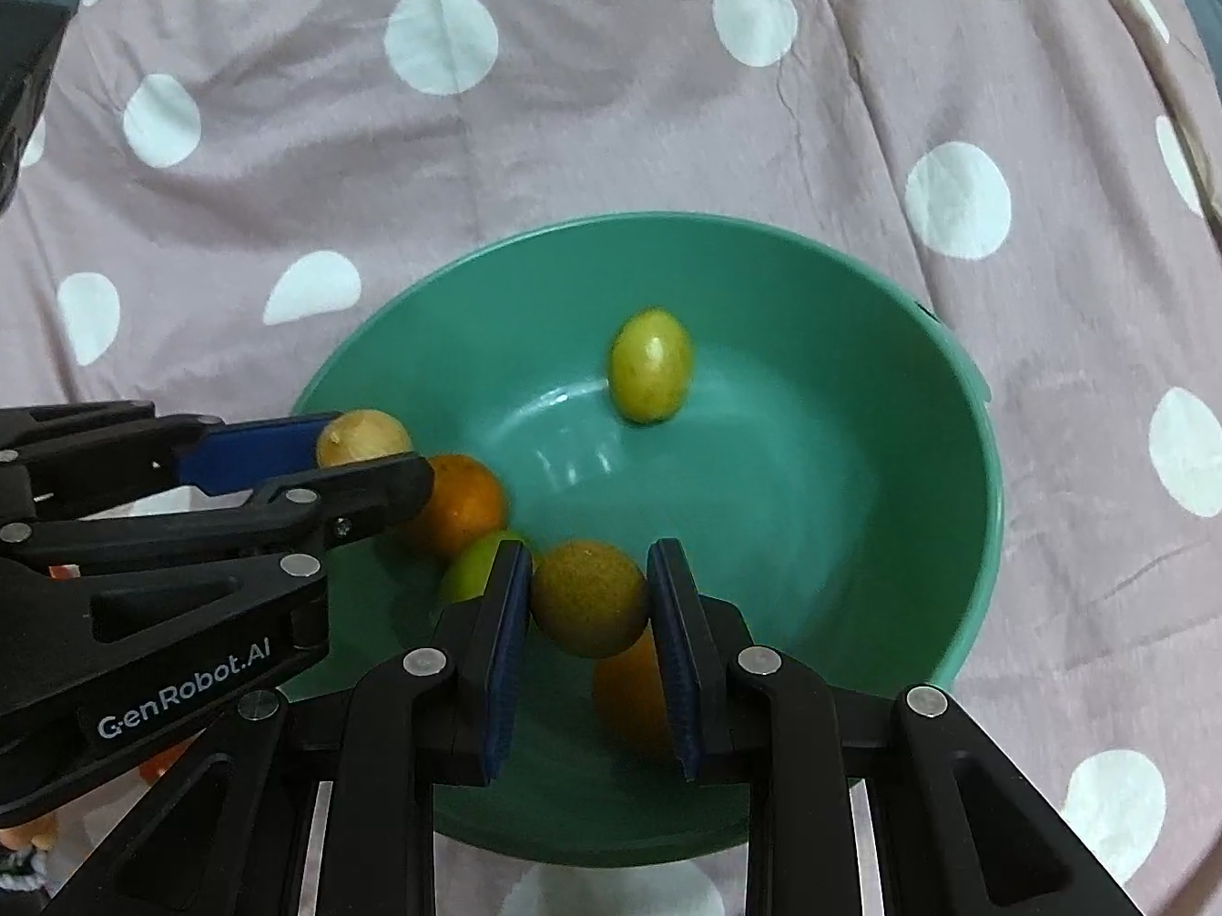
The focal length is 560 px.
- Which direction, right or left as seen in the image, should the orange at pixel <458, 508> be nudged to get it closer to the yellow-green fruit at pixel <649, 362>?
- Right
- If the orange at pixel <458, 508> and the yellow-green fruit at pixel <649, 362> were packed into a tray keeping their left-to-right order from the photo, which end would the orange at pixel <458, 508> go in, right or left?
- Left
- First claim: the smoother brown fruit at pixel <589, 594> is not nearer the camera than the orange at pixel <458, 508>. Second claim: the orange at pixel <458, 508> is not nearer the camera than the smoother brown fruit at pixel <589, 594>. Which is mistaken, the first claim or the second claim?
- The first claim
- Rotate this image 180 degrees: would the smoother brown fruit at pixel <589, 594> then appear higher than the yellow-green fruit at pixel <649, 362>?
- Yes
